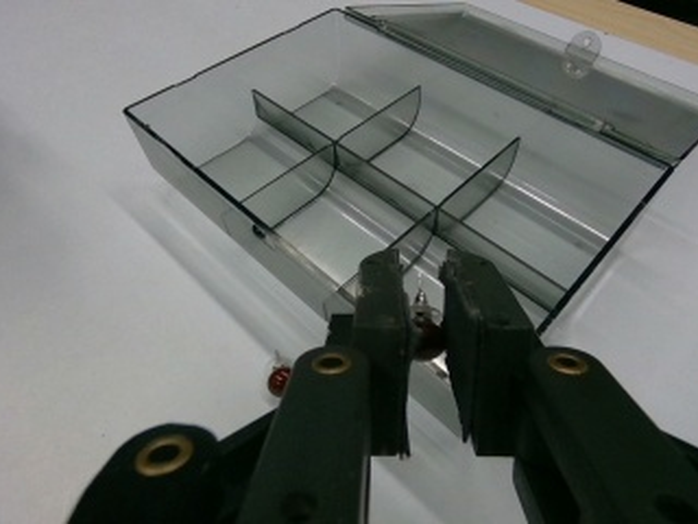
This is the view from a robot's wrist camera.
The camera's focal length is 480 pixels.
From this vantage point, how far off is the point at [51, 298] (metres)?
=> The depth is 0.202m.
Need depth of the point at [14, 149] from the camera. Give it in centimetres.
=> It's about 26.1cm away.
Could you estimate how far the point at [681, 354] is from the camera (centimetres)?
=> 16.8cm or so.
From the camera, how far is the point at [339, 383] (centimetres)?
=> Somewhere near 6.6cm.
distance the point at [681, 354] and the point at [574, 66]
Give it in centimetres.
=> I get 19.3cm.
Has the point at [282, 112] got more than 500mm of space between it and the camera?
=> no
